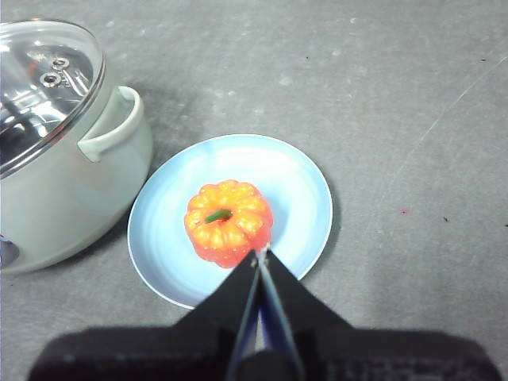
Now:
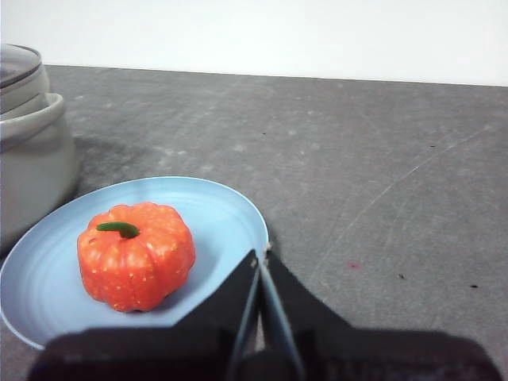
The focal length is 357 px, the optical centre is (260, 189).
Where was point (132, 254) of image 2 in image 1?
[231, 234]
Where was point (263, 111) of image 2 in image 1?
[301, 23]
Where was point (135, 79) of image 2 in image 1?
out of view
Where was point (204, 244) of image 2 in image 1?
[274, 199]
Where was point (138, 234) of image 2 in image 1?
[231, 215]
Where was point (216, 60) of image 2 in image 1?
out of view
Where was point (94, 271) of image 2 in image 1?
[205, 247]
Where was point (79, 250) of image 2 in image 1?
[188, 229]
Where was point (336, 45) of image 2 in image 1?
out of view
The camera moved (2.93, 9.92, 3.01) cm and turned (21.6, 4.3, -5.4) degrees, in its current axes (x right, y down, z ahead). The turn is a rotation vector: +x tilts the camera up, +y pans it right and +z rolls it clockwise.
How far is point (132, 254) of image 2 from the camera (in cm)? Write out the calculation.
Same point in image 1: (231, 234)
Lens distortion: small
Without the rotation = (231, 234) rotated by (-21.6, -4.3, 5.4) degrees = (186, 381)
Disparity in y = 381 - 254 = 127 px
Pixels from centre = 381 - 189 = 192 px
Depth = (focal length * move down - pixels from centre * move ahead) / disparity = (357 * 9.92 - 192 * 3.01) / 127 = (3541.44 - 577.92) / 127 = 2963.52 / 127 = 23.3 cm
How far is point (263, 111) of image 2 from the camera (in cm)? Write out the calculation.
Same point in image 1: (301, 23)
Lens distortion: small
Without the rotation = (301, 23) rotated by (-21.6, -4.3, 5.4) degrees = (279, 171)
Disparity in y = 171 - 111 = 60 px
Pixels from centre = 171 - 189 = -18 px
Depth = (focal length * move down - pixels from centre * move ahead) / disparity = (357 * 9.92 - (-18) * 3.01) / 60 = (3541.44 - (-54.18)) / 60 = 3595.62 / 60 = 59.9 cm
